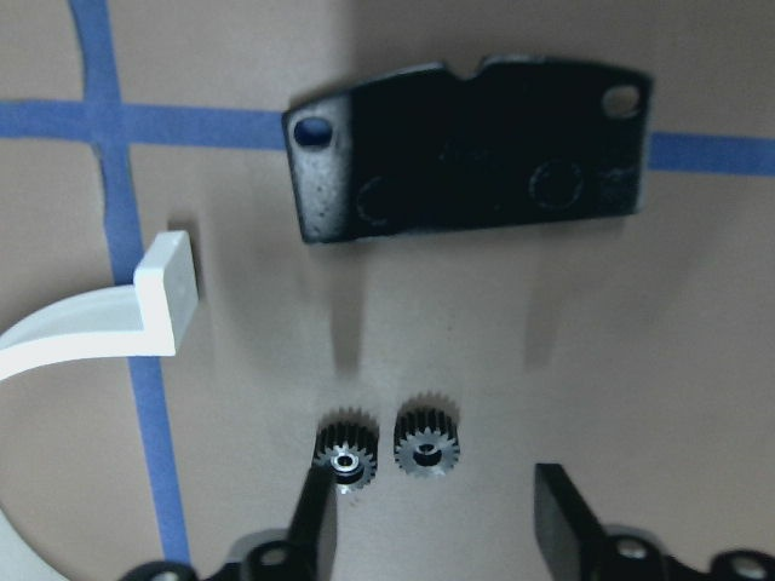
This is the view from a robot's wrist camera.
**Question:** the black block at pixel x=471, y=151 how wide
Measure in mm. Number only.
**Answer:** 37

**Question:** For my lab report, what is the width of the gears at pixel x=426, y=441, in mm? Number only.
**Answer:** 21

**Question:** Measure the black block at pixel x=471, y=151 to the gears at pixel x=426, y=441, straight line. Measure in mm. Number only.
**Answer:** 94

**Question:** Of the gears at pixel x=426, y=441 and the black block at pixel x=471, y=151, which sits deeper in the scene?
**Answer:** gears

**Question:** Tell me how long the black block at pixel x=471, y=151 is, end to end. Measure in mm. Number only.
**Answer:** 89

